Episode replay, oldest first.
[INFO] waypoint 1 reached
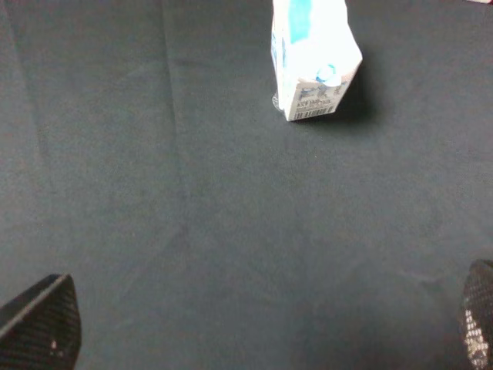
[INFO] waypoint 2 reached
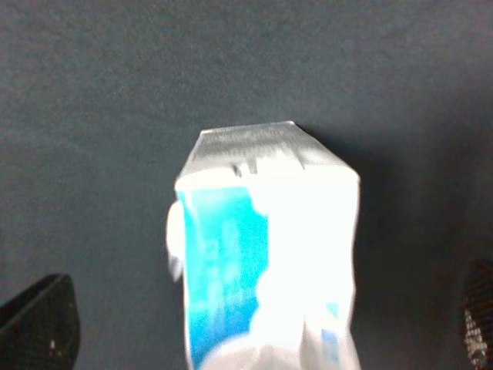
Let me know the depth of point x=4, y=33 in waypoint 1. I'd estimate 0.389 m.
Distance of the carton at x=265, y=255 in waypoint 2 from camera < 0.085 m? no
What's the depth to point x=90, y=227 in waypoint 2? It's 0.211 m away.
